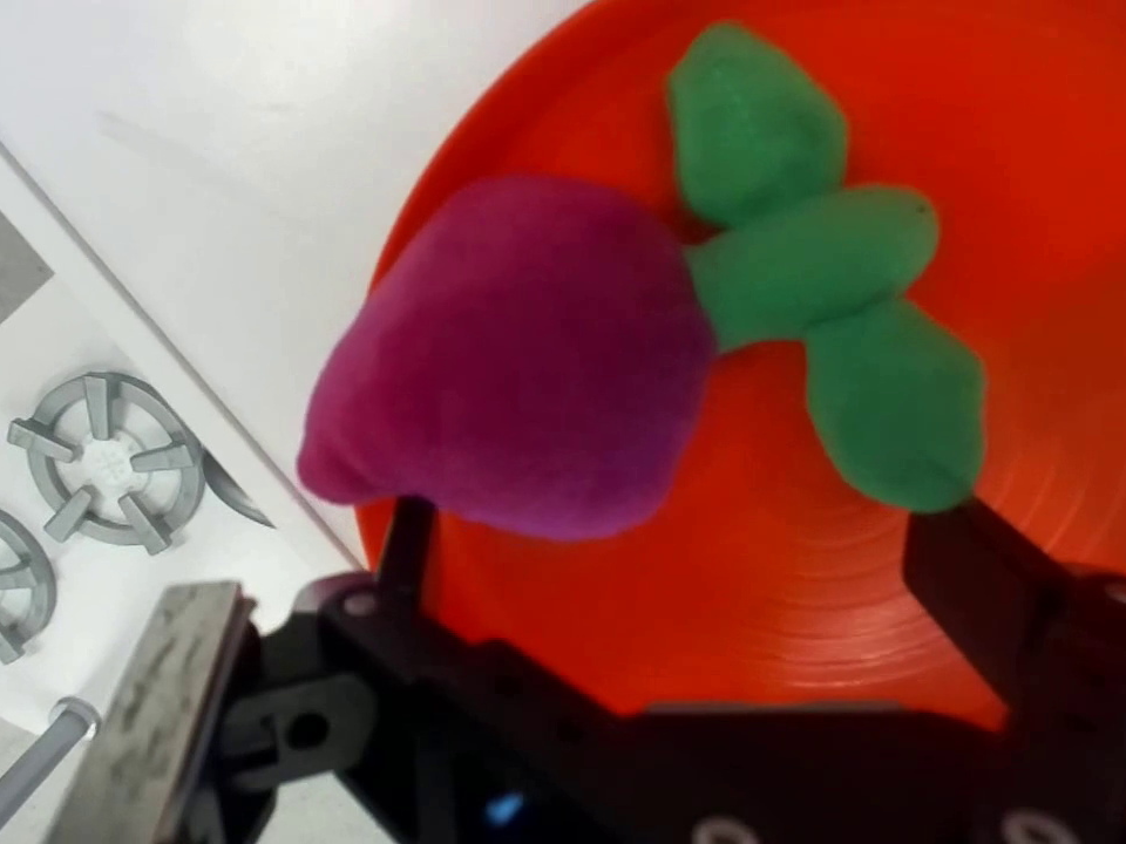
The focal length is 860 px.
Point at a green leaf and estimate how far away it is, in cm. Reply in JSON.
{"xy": [906, 410], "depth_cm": 14.0}
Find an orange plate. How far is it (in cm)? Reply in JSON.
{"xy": [1097, 176], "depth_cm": 14.7}
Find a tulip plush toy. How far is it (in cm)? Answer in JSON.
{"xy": [640, 318], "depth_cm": 14.3}
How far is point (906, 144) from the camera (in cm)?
15.2
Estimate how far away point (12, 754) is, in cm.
134.9
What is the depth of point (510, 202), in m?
0.146
